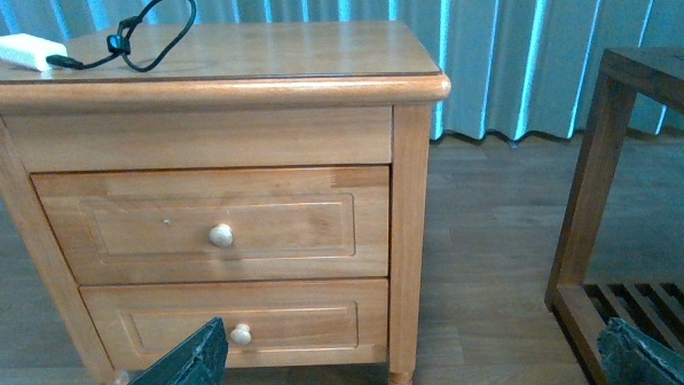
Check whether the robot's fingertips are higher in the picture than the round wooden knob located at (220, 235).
no
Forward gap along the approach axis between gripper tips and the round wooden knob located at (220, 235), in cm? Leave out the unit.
34.4
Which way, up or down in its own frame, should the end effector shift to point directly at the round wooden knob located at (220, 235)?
down
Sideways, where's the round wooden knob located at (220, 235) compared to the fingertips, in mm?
left: 168
